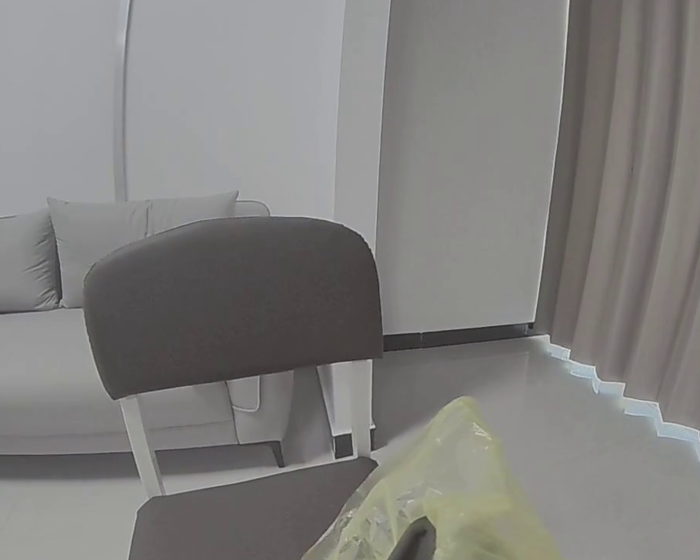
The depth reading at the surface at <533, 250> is 2.03 m.
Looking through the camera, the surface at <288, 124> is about 1.66 m away.
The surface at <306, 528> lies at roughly 0.47 m from the camera.
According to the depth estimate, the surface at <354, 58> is 0.97 m from the camera.
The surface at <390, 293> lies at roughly 1.94 m from the camera.
